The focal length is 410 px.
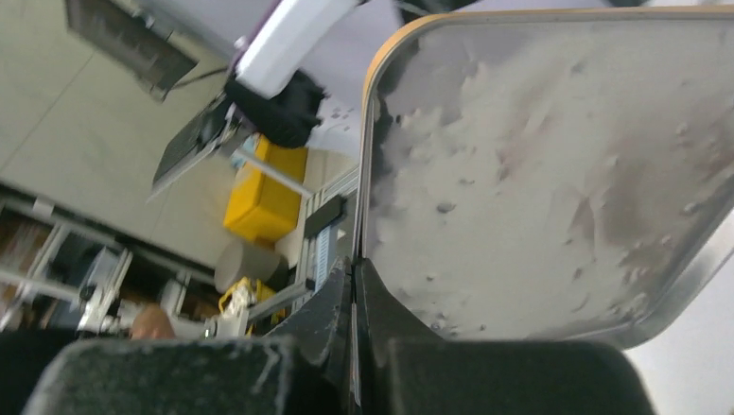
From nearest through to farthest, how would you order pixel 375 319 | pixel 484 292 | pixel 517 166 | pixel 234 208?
pixel 375 319 → pixel 517 166 → pixel 484 292 → pixel 234 208

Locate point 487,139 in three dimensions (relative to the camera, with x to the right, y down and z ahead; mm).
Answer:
(41, -23, 138)

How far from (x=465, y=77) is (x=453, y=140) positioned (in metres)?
0.022

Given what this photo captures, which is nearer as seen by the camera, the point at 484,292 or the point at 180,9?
the point at 484,292

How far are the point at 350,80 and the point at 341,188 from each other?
382mm

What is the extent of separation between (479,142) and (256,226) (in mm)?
2958

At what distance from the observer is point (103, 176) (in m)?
2.547

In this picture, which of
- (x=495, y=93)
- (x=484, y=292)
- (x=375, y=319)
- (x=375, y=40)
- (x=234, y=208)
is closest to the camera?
(x=375, y=319)

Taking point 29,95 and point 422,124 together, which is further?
point 29,95

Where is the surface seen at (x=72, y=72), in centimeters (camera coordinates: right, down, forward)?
(-185.9, -85.3, 251.6)

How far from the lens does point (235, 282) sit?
8.768ft

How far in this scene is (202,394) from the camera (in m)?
0.030

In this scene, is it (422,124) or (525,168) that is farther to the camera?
(525,168)

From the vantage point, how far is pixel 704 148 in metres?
0.169

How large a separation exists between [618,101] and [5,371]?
1150 millimetres

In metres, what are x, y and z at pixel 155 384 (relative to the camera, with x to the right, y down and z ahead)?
(-0.016, 0.014, 0.031)

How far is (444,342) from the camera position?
0.112ft

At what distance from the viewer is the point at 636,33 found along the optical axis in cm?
12.4

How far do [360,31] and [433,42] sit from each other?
2.306 feet

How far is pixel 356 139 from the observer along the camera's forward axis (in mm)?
579

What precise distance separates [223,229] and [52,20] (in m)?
1.686

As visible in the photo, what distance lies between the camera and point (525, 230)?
0.174 metres

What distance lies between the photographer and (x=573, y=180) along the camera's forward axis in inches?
6.39
